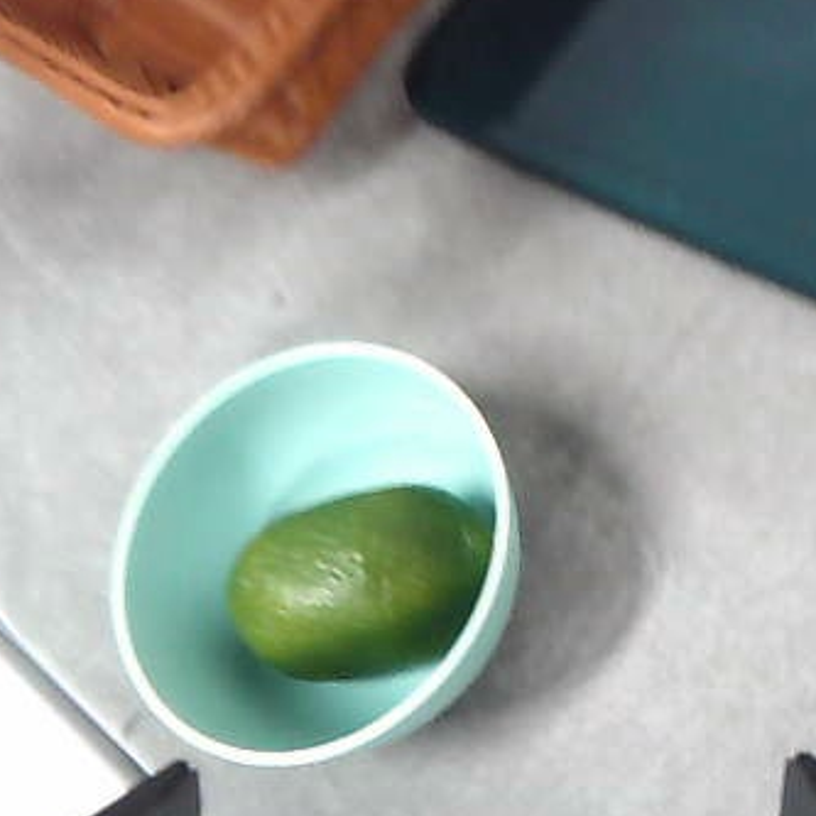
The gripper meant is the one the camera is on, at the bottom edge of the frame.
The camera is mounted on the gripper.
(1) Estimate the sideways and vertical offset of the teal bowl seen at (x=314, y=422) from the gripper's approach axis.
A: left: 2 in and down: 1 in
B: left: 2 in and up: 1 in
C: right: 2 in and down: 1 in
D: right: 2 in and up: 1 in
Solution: A
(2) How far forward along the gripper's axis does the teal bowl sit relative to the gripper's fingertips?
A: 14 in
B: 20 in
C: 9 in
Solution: C
